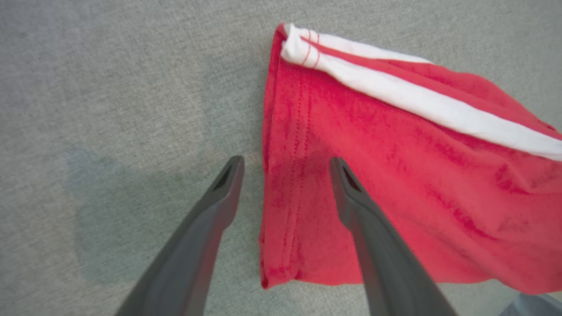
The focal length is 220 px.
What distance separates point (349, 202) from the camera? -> roughly 8.2 centimetres
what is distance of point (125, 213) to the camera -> roughly 11.1 centimetres
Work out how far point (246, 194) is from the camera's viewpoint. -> roughly 12.9 centimetres
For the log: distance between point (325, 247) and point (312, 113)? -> roughly 8.4 centimetres
